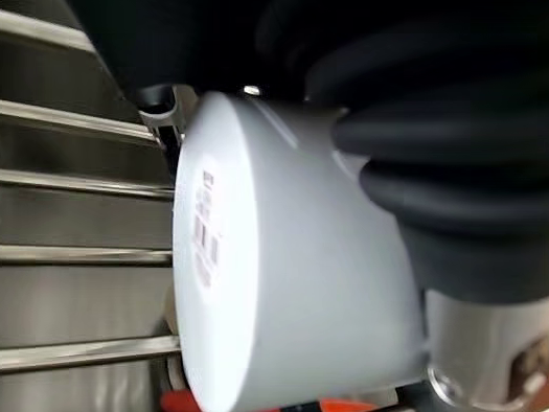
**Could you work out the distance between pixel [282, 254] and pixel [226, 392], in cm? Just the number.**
3.6

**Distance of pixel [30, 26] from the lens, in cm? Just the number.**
12.3

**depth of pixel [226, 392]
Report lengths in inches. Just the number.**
2.8

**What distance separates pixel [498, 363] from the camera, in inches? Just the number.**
2.4

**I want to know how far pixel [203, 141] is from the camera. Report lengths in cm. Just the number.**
8.1

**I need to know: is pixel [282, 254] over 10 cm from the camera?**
No

